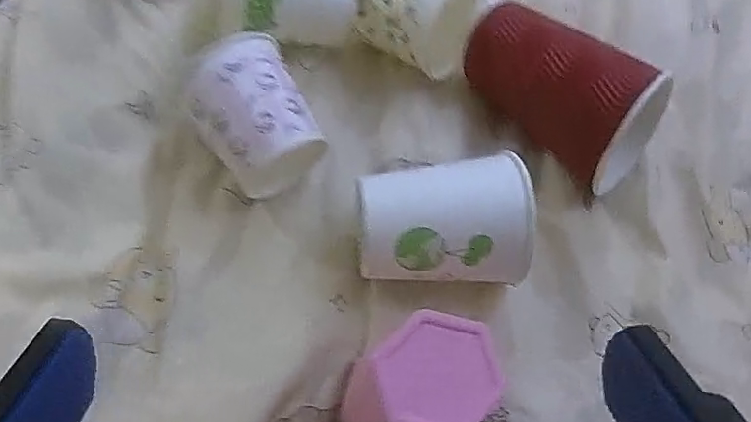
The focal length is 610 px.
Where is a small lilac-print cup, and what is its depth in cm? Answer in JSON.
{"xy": [253, 117], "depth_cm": 31.0}
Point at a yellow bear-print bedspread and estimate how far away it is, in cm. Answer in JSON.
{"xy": [738, 115], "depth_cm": 38.9}
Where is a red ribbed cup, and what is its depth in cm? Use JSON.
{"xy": [566, 95], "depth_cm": 32.8}
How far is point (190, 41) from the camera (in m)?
0.38
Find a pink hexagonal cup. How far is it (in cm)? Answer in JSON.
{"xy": [423, 391], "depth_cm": 21.1}
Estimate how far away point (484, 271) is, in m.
0.29
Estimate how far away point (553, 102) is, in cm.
33.3
